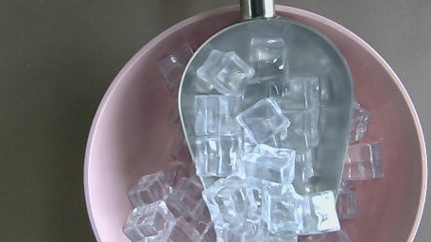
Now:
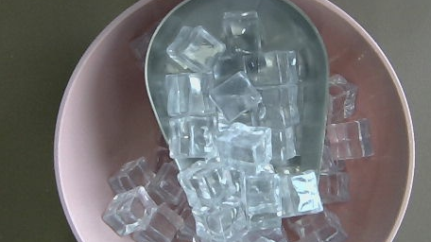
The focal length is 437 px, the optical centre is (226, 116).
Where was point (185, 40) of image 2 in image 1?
[217, 64]
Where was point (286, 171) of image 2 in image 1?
[307, 191]
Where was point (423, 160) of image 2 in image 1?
hidden
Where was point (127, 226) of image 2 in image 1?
[146, 238]
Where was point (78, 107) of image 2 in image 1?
[108, 123]
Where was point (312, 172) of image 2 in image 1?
[330, 192]
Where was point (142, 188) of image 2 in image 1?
[162, 202]
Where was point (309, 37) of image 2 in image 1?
[335, 66]
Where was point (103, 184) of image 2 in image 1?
[123, 197]
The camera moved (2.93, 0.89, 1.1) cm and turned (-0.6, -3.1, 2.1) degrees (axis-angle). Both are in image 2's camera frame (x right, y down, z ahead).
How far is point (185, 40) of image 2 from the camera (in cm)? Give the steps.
Match in image 1: (217, 64)
Lens distortion: small
Corrected for the turn = (217, 64) rotated by (0.6, 3.1, -2.1) degrees = (239, 59)
Shift in x = 239 - 185 = 54 px
Pixels from centre = 239 - 226 = 13 px
Depth = (focal length * move right - pixels from centre * move ahead) / shift = (437 * 2.93 - 13 * 1.1) / 54 = (1280.41 - 14.3) / 54 = 1266.11 / 54 = 23.4 cm
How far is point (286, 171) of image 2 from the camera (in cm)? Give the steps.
Match in image 1: (307, 191)
Lens distortion: small
Corrected for the turn = (307, 191) rotated by (0.6, 3.1, -2.1) degrees = (334, 184)
Shift in x = 334 - 286 = 48 px
Pixels from centre = 334 - 226 = 108 px
Depth = (focal length * move right - pixels from centre * move ahead) / shift = (437 * 2.93 - 108 * 1.1) / 48 = (1280.41 - 118.8) / 48 = 1161.61 / 48 = 24.2 cm
